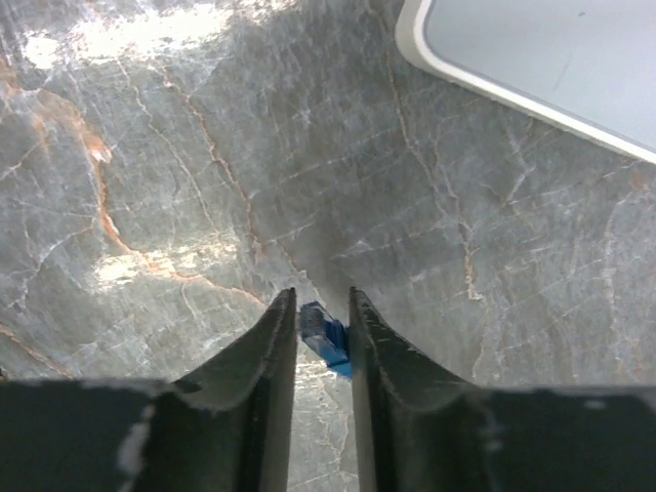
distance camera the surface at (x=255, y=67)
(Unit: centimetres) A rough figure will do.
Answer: roughly 14 cm
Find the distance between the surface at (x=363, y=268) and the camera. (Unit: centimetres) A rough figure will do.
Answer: roughly 17 cm
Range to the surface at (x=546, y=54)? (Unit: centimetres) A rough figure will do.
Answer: roughly 12 cm
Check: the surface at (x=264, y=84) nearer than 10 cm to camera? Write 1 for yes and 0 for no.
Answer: 0
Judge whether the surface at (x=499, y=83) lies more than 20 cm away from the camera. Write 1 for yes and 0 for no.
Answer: 0
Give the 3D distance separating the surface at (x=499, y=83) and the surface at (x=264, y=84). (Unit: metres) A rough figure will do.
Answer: roughly 0.07 m
